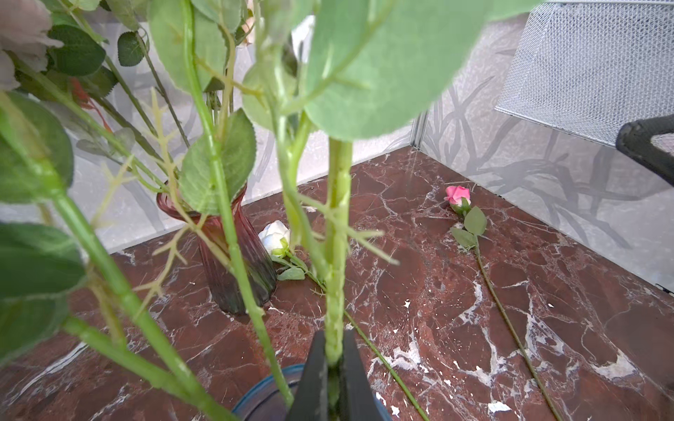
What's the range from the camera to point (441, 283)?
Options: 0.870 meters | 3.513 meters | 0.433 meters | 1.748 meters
0.433 meters
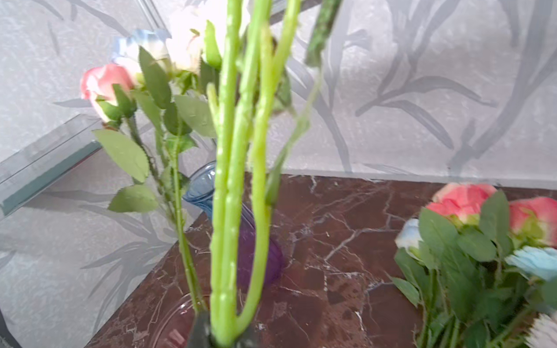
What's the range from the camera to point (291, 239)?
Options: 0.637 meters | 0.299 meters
0.637 meters
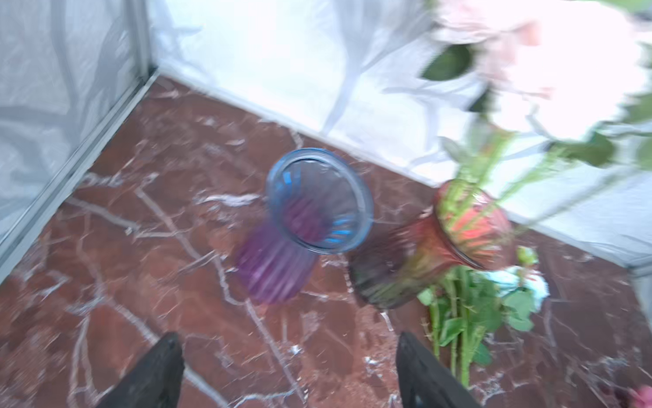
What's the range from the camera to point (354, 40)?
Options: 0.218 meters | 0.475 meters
0.475 meters
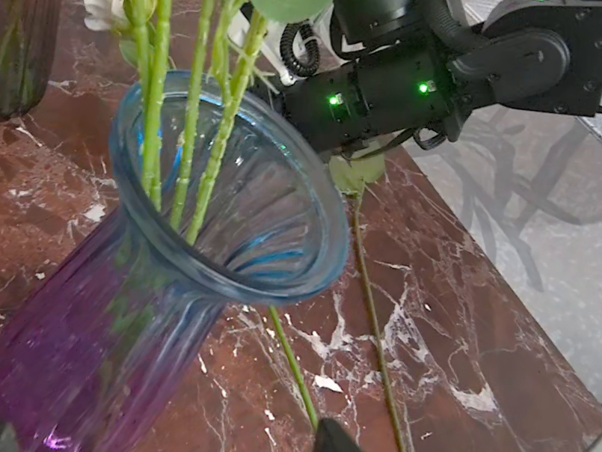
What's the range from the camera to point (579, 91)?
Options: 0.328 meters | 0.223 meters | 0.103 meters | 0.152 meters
0.328 meters
